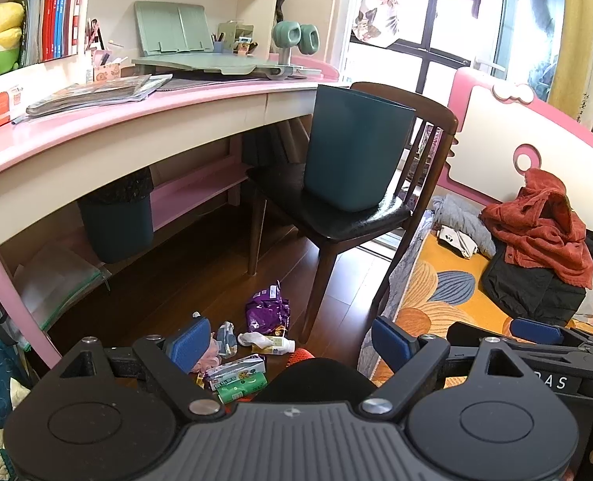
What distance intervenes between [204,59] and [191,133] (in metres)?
0.37

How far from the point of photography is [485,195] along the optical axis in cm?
87.7

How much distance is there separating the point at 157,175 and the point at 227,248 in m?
0.43

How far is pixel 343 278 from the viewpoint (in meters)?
1.19

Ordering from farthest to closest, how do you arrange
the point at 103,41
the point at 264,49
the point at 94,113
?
1. the point at 264,49
2. the point at 103,41
3. the point at 94,113

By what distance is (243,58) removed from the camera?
719 mm

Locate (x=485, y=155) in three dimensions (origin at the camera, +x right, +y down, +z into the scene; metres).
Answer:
(0.650, -0.297, 0.827)

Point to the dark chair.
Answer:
(334,220)

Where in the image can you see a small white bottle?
(279,345)

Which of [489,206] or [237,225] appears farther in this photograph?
[237,225]

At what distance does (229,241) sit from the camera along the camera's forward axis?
1295 mm

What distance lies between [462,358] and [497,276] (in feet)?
2.34

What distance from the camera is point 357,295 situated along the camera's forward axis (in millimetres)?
1124

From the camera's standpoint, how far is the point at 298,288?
1116 mm

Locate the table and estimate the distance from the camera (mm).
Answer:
[98, 122], 261 mm

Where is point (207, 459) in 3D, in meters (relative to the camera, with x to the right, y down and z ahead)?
(-0.016, 0.040, 0.041)

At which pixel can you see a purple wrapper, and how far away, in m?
[268, 308], 0.941 m

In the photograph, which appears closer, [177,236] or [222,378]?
[222,378]

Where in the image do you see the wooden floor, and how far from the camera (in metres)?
(200,271), 1.113 metres

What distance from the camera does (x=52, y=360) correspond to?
0.37 m

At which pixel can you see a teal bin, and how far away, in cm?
(353, 150), 64.8 cm

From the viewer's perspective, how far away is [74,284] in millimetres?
606

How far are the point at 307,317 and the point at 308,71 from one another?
73.5 centimetres
